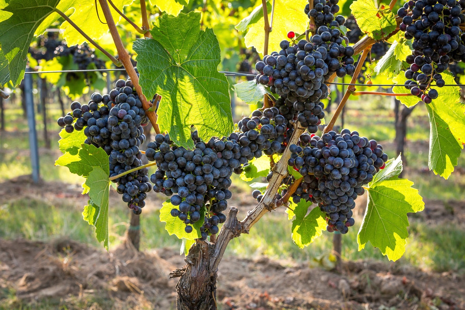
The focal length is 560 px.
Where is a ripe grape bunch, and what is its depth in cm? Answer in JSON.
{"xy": [116, 137], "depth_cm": 84.4}
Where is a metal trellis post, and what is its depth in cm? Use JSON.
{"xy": [31, 126], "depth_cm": 349.9}
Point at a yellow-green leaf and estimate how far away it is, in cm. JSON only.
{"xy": [185, 78], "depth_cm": 81.7}
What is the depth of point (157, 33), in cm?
79.5
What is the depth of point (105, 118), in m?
0.850
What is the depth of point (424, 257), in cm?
221.9
